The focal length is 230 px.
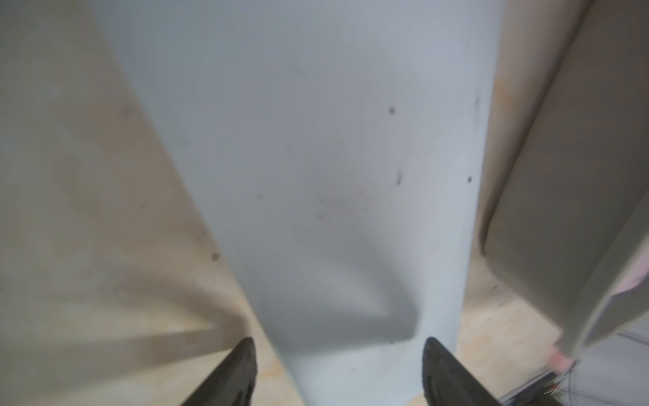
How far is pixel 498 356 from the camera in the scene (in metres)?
0.27

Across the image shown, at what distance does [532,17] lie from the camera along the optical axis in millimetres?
92

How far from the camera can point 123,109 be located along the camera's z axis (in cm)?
5.4

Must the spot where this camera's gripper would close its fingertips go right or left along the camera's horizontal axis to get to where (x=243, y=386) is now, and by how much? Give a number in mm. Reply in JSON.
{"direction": "left", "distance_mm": 31}

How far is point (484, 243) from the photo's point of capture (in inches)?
5.91

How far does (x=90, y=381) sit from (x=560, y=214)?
0.20 metres

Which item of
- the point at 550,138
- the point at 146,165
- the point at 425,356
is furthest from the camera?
the point at 550,138

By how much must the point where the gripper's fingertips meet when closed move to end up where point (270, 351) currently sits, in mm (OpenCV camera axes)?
(-29, 10, 11)

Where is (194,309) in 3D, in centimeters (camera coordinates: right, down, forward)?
(-4.9, 3.2, 8.1)

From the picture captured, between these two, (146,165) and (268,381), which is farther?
(268,381)

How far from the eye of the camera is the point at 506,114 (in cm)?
10.7

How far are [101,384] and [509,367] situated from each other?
42.8cm

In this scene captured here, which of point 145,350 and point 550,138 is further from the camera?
point 550,138

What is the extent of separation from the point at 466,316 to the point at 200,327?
0.634ft

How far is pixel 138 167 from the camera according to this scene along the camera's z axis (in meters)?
0.06

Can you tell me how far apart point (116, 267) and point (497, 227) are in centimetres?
17.6

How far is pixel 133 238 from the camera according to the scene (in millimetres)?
65

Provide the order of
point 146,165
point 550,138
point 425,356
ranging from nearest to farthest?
point 146,165 < point 425,356 < point 550,138

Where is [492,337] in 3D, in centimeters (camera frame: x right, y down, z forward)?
(16.7, 12.1, 23.4)

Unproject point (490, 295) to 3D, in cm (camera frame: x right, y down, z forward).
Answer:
(13.3, 6.4, 18.9)

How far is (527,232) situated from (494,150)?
44mm

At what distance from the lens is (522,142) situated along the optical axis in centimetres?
12.3

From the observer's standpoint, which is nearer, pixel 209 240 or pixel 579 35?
pixel 209 240

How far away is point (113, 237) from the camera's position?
0.06 m

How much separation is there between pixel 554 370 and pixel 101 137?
0.71m

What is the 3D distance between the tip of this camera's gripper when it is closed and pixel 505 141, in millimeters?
124

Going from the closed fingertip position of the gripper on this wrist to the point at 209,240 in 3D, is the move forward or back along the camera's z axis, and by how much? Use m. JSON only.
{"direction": "back", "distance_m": 0.020}
